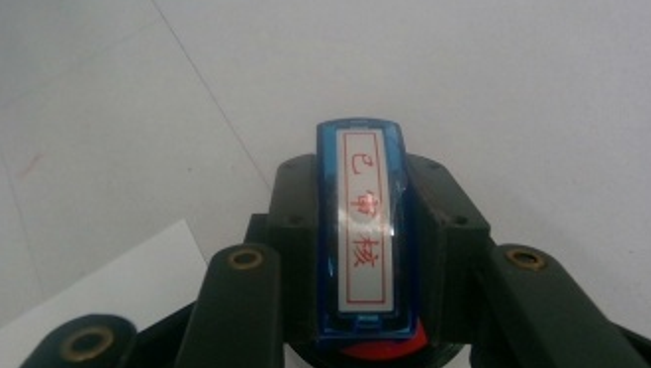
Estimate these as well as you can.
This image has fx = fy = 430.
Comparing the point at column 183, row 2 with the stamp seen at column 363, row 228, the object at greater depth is the point at column 183, row 2.
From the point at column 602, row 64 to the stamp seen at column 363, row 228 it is 5.5 inches.
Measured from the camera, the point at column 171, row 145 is 6.9 inches away.
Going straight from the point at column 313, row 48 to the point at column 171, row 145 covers 2.9 inches.
